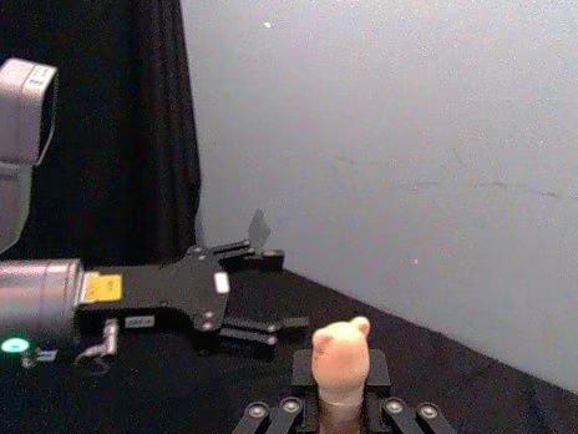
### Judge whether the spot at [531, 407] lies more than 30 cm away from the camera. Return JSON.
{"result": true}

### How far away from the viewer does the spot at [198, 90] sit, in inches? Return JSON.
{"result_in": 36.3}

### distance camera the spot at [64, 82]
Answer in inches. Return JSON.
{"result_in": 34.4}

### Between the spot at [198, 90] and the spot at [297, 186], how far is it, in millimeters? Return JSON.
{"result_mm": 327}

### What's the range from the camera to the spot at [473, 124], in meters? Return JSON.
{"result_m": 0.476}

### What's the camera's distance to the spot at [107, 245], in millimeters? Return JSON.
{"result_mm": 961}

